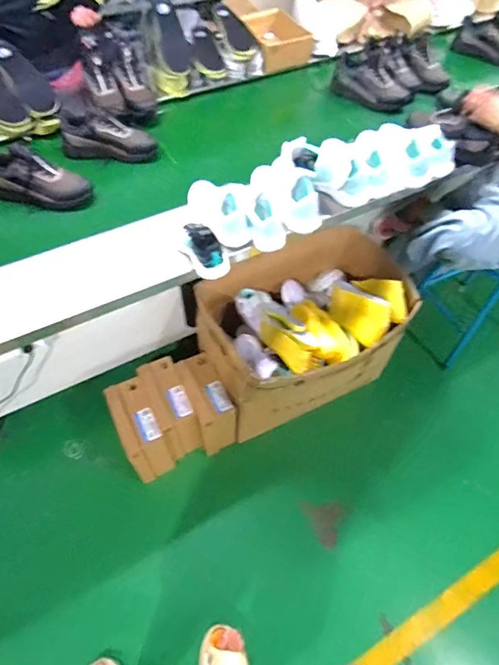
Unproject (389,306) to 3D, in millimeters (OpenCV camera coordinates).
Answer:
(429, -79, 1323)

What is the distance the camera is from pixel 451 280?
7.152 ft

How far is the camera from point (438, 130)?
4.356 ft

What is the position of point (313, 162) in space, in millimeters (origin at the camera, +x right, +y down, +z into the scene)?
(175, -465, 1188)

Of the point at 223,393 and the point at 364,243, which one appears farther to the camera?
the point at 364,243

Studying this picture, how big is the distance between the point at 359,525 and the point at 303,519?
19.4 centimetres

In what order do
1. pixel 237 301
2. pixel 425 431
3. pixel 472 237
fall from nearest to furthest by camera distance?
pixel 472 237, pixel 237 301, pixel 425 431

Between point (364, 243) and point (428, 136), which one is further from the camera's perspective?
point (364, 243)

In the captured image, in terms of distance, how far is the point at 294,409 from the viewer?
1.50m

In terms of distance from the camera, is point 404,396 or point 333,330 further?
point 404,396

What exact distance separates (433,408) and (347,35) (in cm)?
161.2

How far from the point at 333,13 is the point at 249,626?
7.763 ft

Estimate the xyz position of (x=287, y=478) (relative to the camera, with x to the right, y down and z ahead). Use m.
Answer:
(0.140, 0.536, 1.585)

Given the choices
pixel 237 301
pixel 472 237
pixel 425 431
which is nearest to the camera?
pixel 472 237

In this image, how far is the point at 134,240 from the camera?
3.922ft

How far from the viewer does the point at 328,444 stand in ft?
5.38

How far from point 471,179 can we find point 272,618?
1.67 metres

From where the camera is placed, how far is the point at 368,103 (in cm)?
169.1

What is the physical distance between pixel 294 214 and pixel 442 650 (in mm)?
1476

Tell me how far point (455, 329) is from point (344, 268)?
1.751 feet

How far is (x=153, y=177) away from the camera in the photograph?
1.42 metres

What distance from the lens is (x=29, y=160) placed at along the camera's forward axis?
118.8cm

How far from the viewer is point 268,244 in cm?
114.9
